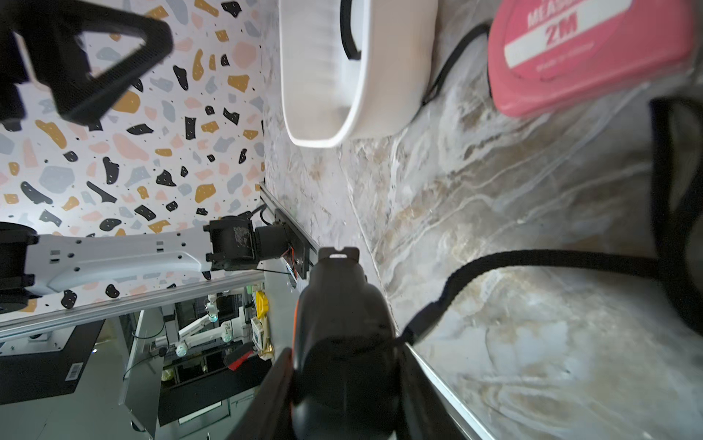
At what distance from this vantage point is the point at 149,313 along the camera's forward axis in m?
0.823

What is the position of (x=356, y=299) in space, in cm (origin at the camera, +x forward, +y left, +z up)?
(8.8, -0.4, -2.7)

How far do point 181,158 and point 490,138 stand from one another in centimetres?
72.7

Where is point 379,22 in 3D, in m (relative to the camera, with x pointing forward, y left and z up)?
(0.132, -0.018, 0.097)

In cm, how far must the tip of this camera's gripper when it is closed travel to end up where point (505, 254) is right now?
10.7

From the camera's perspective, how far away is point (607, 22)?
85 millimetres

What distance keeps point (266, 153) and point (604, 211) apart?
64.3 cm

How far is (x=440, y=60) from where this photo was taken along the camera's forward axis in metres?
0.167

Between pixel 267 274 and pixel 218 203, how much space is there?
0.805 feet

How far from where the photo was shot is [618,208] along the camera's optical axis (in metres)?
0.101

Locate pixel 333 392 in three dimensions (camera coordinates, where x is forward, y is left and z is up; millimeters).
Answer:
(70, 4, -46)

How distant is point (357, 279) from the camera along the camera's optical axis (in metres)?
0.098

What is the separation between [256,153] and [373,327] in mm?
733

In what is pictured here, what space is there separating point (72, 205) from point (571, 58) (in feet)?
2.860

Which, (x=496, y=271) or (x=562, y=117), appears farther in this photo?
(x=496, y=271)

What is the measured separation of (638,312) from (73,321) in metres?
0.977

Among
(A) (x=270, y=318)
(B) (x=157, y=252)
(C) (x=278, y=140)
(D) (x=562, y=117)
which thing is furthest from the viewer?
(A) (x=270, y=318)

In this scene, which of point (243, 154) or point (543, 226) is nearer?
point (543, 226)

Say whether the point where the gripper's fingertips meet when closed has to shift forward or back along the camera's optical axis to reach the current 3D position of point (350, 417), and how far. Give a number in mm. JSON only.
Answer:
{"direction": "back", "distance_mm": 26}

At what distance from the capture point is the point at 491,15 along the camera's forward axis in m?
0.137

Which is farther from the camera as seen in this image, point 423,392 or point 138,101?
point 138,101

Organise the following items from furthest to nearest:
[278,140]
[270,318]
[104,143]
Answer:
[270,318], [104,143], [278,140]

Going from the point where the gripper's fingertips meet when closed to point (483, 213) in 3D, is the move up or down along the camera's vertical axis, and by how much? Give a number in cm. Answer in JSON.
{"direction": "up", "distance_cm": 5.3}

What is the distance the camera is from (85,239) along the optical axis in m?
0.329

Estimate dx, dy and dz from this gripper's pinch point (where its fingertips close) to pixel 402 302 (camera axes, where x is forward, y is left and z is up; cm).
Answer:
(13.0, -5.1, -2.1)

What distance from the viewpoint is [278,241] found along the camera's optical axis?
0.476 meters

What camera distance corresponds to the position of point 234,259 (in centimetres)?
42.6
